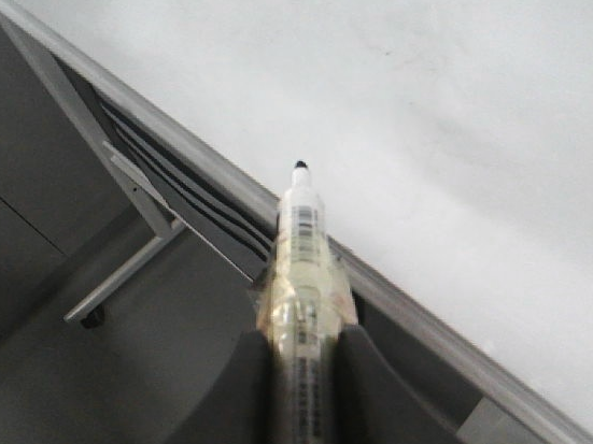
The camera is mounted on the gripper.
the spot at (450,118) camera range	9.7 in
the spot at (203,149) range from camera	14.6 in
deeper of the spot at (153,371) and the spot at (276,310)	the spot at (153,371)
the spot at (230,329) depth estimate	46.8 in
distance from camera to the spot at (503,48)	8.7 in
